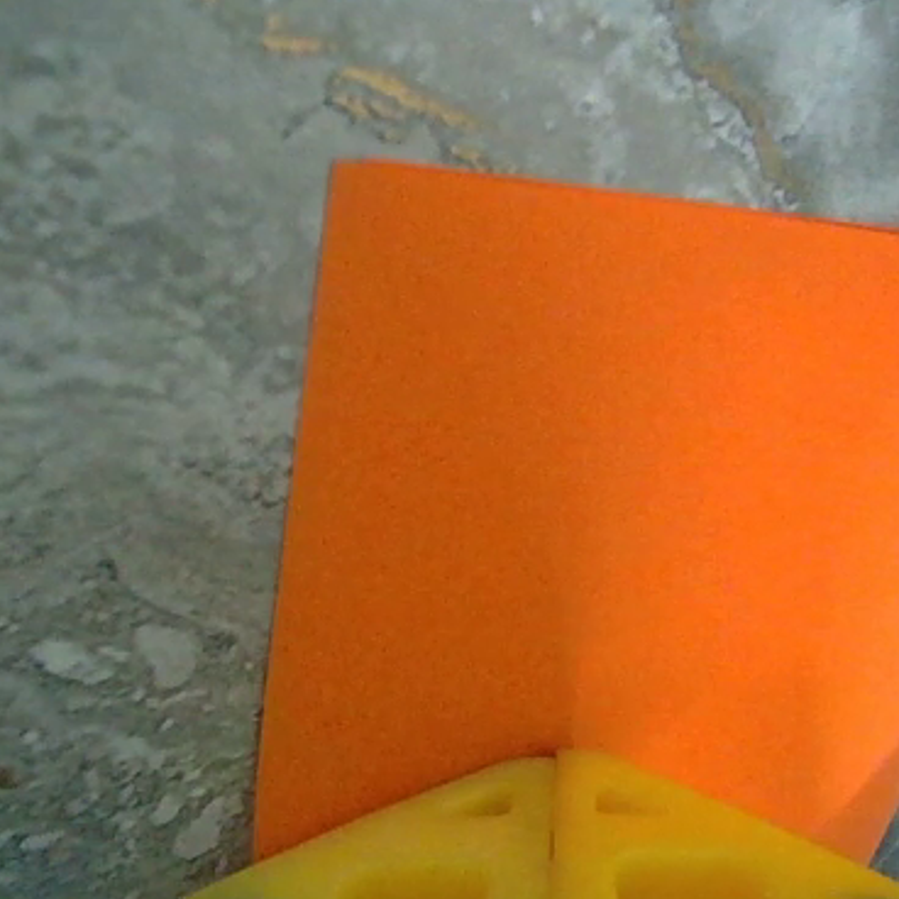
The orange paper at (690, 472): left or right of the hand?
The orange paper at (690, 472)? right.

